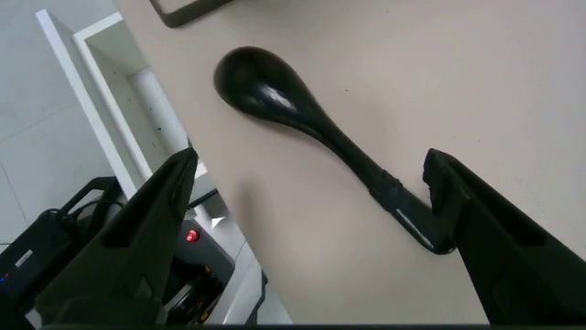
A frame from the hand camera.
**Question:** What's the 3D distance the point at <222, 92> to the point at <537, 183>?
**Answer:** about 19.1 cm

**Question:** distance from the point at <27, 46> to the point at <389, 182>?
**Answer:** about 139.1 cm

**Question:** Does the black spoon at <302, 115> sit beyond the 33 cm mark from the camera? Answer yes or no.
**Answer:** no

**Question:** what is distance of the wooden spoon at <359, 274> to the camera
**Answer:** not in frame

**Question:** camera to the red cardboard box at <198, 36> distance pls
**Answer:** not in the image

